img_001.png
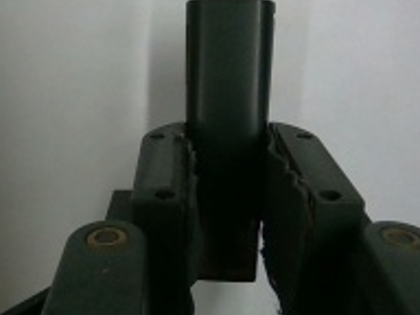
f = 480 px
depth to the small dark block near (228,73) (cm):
8.7
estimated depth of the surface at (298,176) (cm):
8.0
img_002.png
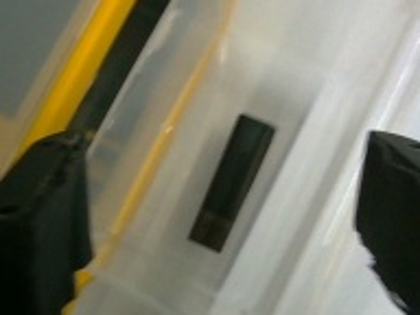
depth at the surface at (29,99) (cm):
12.6
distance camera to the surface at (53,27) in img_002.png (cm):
12.9
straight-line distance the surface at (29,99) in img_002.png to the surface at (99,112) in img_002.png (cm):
2.8
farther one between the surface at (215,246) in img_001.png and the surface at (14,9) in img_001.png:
surface at (14,9) in img_001.png
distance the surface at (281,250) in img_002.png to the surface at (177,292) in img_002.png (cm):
5.4
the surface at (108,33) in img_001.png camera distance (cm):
12.8
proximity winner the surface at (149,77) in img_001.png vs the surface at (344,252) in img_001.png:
surface at (344,252) in img_001.png
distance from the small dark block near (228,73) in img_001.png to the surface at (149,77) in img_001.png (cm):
4.7
